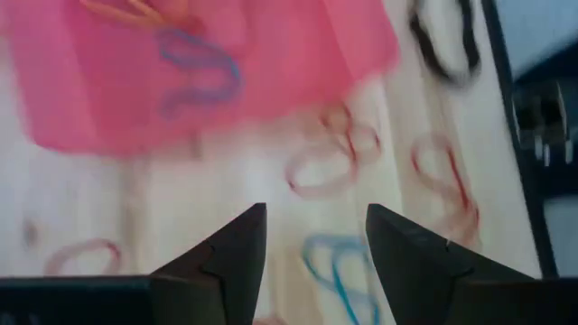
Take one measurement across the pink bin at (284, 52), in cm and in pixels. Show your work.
True span ≈ 26.4 cm
Edges: (18, 77), (362, 77)
Apparent span = 362 - 18 = 344 px
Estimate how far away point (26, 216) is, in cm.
21.5
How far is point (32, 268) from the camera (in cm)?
21.1
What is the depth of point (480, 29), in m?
0.324
